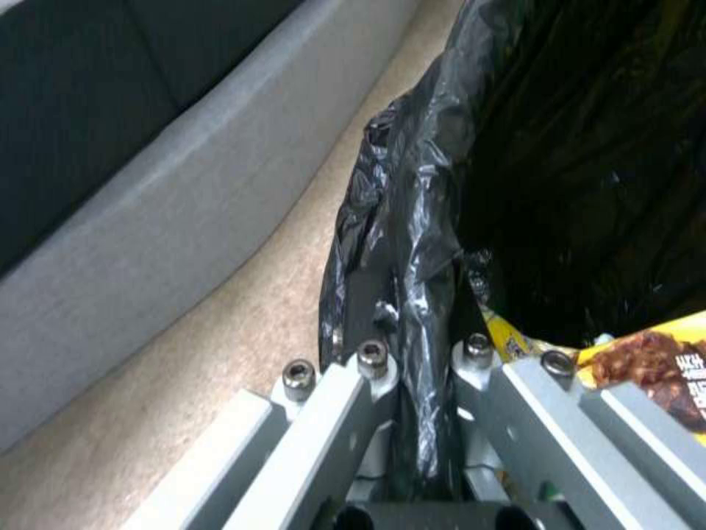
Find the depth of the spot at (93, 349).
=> 44.1 centimeters.
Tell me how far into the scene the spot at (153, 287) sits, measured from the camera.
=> 44.7 centimeters.
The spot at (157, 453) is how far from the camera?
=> 42.3 centimeters.
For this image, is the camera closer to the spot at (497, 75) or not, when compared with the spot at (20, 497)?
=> Yes.
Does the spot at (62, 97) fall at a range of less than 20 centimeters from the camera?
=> No.
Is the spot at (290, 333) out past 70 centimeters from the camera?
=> No.
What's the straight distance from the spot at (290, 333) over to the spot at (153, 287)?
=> 17.9 centimeters.
